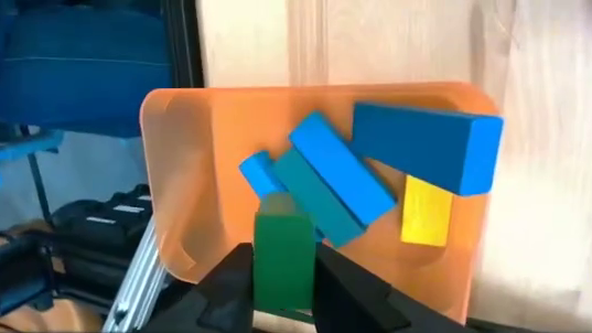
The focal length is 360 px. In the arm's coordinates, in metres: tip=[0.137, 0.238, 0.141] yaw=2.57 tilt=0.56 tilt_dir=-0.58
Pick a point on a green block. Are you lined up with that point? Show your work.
Green block: pixel (283, 262)
Going straight down, the gripper lands at: (385, 164)
Offset right in the picture ≈ 0.008 m (measured parallel to the ground, though from here the point appears left of the landing spot)
Offset up in the picture ≈ 0.009 m (measured parallel to the ground, though from here the point appears below the landing spot)
Picture right, in the arm's axes = (cos(yaw), sin(yaw)) = (cos(2.57), sin(2.57)) = (-0.841, 0.541)
Picture up, in the arm's axes = (-sin(yaw), cos(yaw)) = (-0.541, -0.841)
Move = offset right × picture right + offset up × picture up = 0.008 × (-0.841, 0.541) + 0.009 × (-0.541, -0.841) = (-0.012, -0.003) m
Target = tip + move = (0.137, 0.238) + (-0.012, -0.003) = (0.125, 0.235) m
Distance to move = √((-0.012)² + (-0.003)²) = 0.012 m
Lined up (within 0.02 m)? 0.012 < 0.02, so yes
